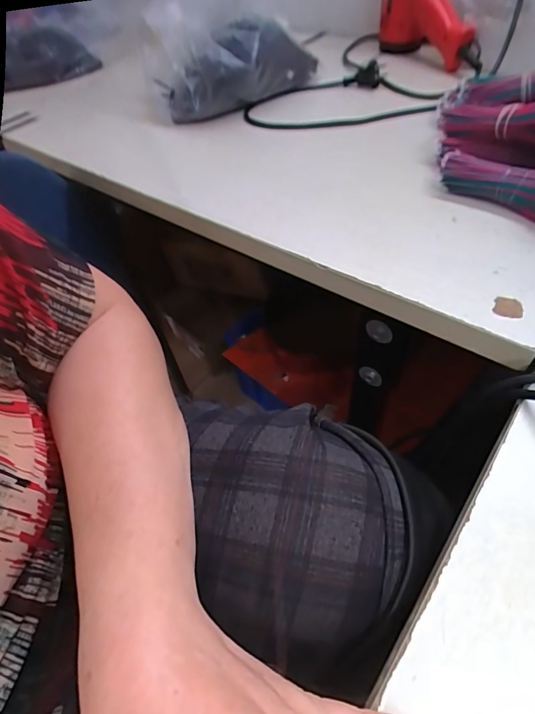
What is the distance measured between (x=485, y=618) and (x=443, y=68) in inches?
29.09

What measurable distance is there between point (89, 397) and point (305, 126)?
46.3cm

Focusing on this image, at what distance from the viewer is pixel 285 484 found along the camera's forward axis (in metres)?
0.231

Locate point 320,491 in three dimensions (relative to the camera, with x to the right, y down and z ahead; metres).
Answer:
(0.029, 0.073, 0.226)

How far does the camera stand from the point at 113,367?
270 mm

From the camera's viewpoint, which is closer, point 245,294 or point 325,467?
point 325,467

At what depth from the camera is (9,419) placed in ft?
0.803

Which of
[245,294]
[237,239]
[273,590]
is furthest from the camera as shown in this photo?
[245,294]

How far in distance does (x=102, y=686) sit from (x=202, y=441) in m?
0.139

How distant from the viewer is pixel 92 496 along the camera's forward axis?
0.218 metres

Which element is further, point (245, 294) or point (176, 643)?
point (245, 294)

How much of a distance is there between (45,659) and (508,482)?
1.034 ft

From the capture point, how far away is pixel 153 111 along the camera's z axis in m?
0.618

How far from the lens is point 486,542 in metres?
0.222

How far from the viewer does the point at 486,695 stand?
0.605 feet

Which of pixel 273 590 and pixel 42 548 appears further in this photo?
pixel 42 548

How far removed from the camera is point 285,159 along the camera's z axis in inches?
22.90

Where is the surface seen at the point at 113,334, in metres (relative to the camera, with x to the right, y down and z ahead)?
(-0.105, -0.016, 0.285)

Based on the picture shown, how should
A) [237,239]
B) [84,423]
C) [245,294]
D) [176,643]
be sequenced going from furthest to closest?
[245,294], [237,239], [84,423], [176,643]

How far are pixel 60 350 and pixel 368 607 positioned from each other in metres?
0.242

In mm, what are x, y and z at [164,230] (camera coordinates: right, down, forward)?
(-276, -337, 1112)

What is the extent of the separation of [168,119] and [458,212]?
1.422 ft

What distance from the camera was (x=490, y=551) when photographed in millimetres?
219
